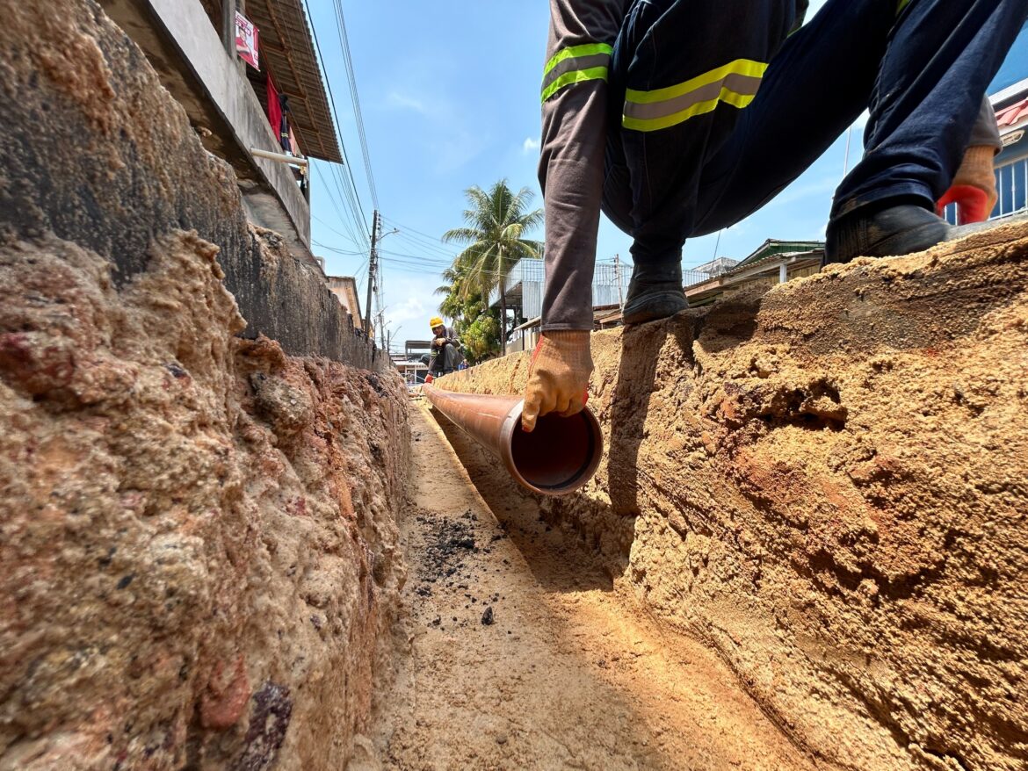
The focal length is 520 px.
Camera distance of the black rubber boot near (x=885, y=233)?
about 91.7 cm
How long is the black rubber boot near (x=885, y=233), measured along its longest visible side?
about 25.5 cm
